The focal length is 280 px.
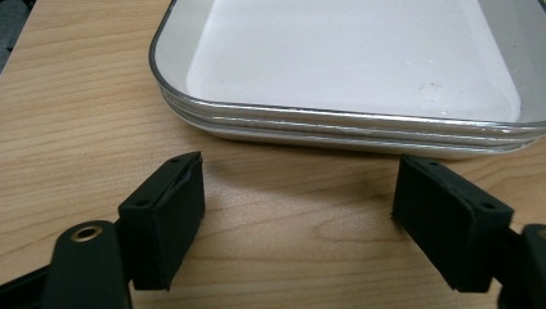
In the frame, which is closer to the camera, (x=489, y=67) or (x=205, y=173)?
(x=205, y=173)

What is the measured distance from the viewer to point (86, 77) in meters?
0.137

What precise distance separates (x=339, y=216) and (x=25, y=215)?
116 millimetres

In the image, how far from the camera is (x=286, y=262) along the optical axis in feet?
0.310

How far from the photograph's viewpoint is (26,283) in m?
0.055

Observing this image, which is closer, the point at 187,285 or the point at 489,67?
the point at 187,285

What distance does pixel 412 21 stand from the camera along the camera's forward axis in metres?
0.151

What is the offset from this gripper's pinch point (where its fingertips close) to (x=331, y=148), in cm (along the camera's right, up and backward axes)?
(1.5, 1.0, -0.3)

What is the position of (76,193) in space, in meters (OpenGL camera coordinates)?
(-0.076, -0.015, -0.107)

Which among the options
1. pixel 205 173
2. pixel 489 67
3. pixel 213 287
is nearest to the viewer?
pixel 213 287

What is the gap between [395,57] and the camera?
137 millimetres

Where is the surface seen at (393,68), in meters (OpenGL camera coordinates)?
(0.057, 0.041, -0.133)

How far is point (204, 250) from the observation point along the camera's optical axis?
9.6cm

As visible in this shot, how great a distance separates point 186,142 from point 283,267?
0.064 metres

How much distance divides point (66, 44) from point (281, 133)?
0.134 m

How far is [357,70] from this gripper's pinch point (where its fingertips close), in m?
0.060

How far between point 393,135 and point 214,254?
71mm

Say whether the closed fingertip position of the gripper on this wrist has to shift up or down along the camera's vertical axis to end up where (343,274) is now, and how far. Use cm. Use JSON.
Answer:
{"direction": "down", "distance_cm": 3.2}

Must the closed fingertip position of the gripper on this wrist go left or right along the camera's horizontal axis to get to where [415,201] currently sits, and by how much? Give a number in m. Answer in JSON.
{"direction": "right", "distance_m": 0.031}

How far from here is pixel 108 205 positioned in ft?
0.343

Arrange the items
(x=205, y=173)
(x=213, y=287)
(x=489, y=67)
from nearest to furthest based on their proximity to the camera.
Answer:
(x=213, y=287) < (x=205, y=173) < (x=489, y=67)

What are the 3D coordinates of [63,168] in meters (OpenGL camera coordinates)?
(-0.085, -0.005, -0.112)

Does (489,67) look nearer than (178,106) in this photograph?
No

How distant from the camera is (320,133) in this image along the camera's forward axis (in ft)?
0.320

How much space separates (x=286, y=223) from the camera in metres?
0.101

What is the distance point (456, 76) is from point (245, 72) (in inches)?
3.91

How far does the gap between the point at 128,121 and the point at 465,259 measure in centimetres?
13.0
